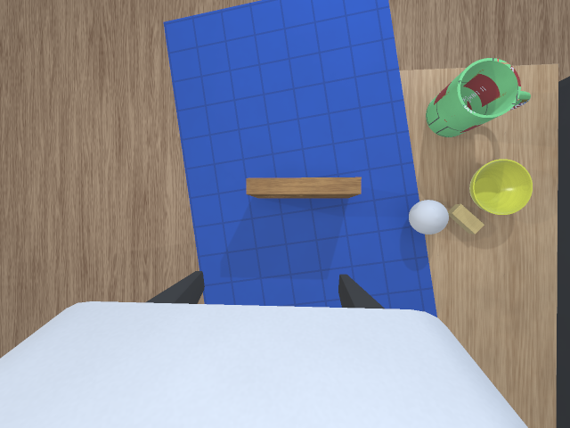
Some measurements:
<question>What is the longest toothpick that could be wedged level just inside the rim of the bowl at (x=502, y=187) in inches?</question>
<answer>3.3</answer>
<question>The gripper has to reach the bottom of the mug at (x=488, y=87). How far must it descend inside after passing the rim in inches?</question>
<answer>3.4</answer>
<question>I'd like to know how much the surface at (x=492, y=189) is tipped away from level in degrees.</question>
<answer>1</answer>
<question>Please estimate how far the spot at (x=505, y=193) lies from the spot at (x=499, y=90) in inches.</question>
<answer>6.4</answer>
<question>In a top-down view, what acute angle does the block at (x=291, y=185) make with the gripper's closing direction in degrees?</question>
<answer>1</answer>
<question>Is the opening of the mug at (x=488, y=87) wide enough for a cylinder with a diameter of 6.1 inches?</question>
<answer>No</answer>
